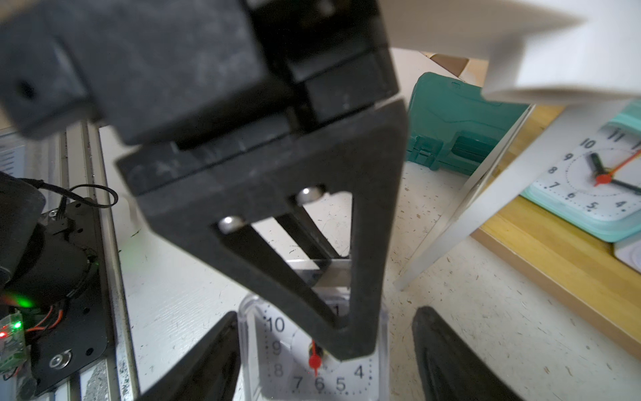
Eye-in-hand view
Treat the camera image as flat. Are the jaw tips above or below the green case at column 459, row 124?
below
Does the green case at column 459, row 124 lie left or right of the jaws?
right
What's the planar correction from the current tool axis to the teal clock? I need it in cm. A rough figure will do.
right 14cm; up 4cm
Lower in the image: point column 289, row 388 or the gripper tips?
point column 289, row 388
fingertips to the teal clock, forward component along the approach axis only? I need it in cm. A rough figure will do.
5cm
